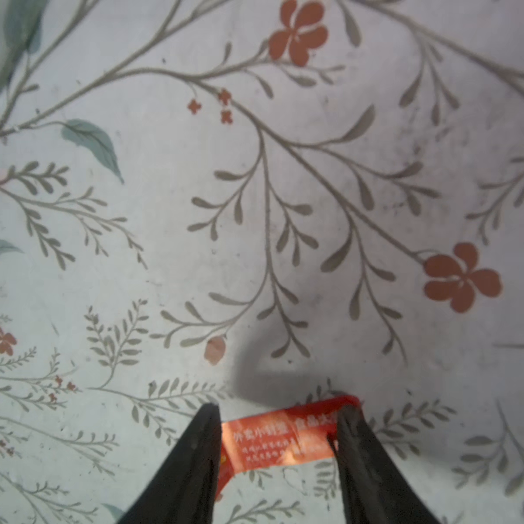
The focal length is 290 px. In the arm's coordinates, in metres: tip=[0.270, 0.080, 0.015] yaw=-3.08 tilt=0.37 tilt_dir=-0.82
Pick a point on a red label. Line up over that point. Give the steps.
Red label: at (279, 442)
Where the gripper would land: (285, 405)
Offset right in the picture ≈ -0.002 m
Offset up in the picture ≈ -0.015 m
Picture right, in the arm's axes = (cos(yaw), sin(yaw)) = (cos(-3.08), sin(-3.08)) = (-0.998, -0.062)
Picture up, in the arm's axes = (-sin(yaw), cos(yaw)) = (0.062, -0.998)
Move = offset right × picture right + offset up × picture up = -0.002 × (-0.998, -0.062) + (-0.015) × (0.062, -0.998) = (0.001, 0.015) m
Target = tip + move = (0.270, 0.080) + (0.001, 0.015) = (0.271, 0.095) m
Length of the move = √(0.001² + 0.015²) = 0.015 m
Lined up to begin with (within 0.02 m)? 0.015 < 0.02, so yes
